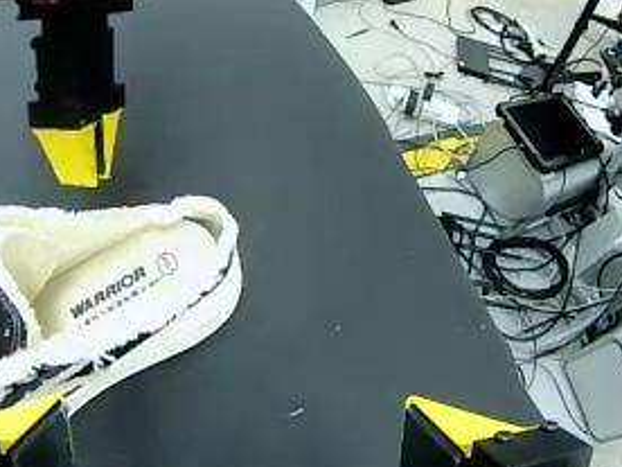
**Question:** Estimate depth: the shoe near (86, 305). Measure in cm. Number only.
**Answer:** 24.3

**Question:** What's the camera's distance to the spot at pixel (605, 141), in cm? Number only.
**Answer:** 101.4

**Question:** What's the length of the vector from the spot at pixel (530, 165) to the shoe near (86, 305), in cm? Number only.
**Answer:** 96.0

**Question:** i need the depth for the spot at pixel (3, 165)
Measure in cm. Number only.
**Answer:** 31.7

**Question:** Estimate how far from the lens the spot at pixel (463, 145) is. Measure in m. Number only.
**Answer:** 1.357

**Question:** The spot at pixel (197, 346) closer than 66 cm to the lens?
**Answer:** yes

